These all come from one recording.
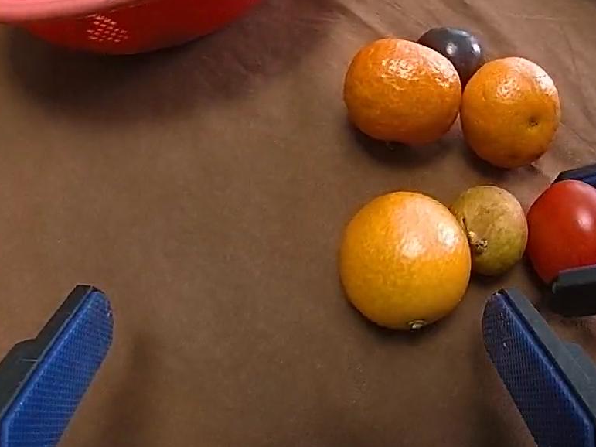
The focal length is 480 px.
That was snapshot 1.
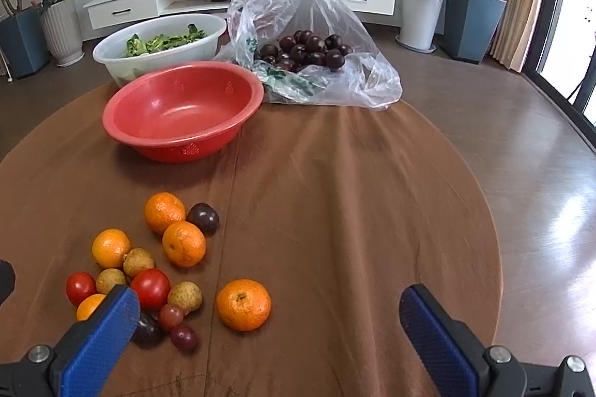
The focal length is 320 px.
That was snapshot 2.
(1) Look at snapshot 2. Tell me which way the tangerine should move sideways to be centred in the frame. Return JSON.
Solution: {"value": "right"}
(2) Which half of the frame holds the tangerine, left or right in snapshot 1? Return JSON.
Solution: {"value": "right"}
